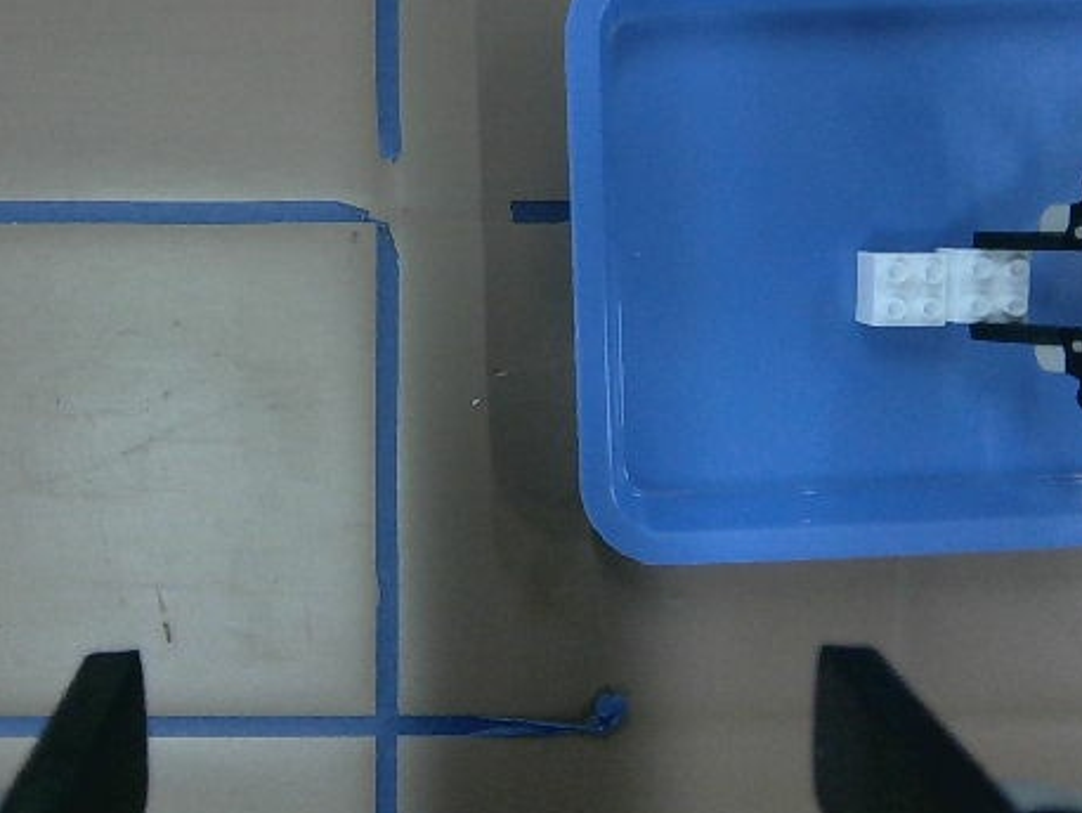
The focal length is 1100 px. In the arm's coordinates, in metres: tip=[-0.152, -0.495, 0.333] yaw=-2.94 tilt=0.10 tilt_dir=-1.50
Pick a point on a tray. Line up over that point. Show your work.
Tray: pixel (790, 107)
Spot straight below the gripper: (425, 379)
Error right in the image ~ 0.168 m
Error up in the image ~ 0.121 m
Image right, in the arm's axes = (cos(yaw), sin(yaw)) = (cos(-2.94), sin(-2.94)) = (-0.980, -0.200)
Image up, in the arm's axes = (-sin(yaw), cos(yaw)) = (0.200, -0.980)
Move = error right * image right + error up * image up = 0.168 * (-0.980, -0.200) + 0.121 * (0.200, -0.980) = (-0.140, -0.152) m
New position = tip + move = (-0.152, -0.495) + (-0.140, -0.152) = (-0.292, -0.647) m
Distance to move = sqrt((-0.140)**2 + (-0.152)**2) = 0.207 m
Lined up already (within 0.02 m)? 0.207 >= 0.02, so no
